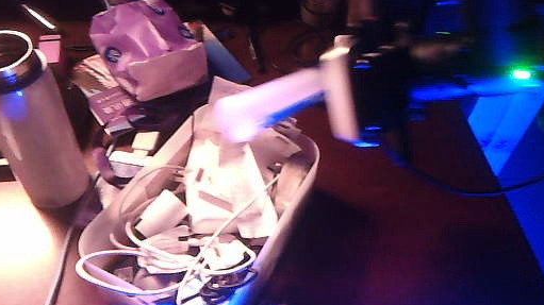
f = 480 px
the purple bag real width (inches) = 4.5
